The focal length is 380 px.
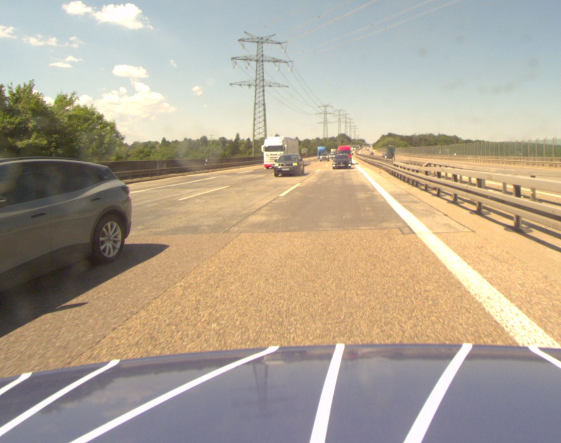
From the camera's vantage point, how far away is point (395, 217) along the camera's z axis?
9.22m

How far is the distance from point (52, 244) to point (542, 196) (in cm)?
685

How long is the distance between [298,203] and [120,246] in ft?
23.2

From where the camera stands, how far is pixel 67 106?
1065 inches

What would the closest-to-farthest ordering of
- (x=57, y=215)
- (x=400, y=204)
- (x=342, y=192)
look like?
(x=57, y=215)
(x=400, y=204)
(x=342, y=192)

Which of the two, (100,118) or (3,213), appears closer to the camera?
(3,213)

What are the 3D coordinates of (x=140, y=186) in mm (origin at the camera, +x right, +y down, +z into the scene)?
(-8229, -2350, 24663)

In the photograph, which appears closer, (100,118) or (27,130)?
(27,130)

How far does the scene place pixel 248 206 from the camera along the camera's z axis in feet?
41.6

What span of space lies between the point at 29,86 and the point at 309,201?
2227 centimetres

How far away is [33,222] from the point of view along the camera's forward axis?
485cm

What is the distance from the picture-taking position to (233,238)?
8.11 meters

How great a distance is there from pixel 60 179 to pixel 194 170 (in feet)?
119

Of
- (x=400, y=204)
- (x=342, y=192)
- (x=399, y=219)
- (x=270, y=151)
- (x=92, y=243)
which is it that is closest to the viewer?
(x=92, y=243)

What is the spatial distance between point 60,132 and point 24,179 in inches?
945

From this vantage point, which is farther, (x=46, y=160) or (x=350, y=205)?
(x=46, y=160)

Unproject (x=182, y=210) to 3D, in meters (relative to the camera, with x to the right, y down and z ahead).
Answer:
(-2.95, -0.44, 12.74)

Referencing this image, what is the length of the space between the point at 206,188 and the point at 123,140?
17.1 m

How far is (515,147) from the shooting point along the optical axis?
1934 inches

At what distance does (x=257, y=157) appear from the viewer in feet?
221

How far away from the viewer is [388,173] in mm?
26076

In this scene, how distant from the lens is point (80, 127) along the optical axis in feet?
105

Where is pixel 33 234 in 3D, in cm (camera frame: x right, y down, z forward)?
(-271, 8, 484)
